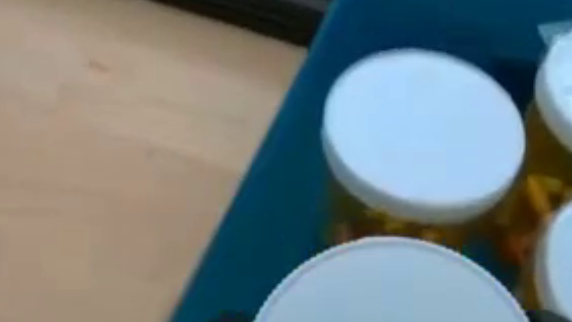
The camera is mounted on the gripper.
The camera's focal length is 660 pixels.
- Is a blue plastic bin visible? Return JSON.
- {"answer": true}
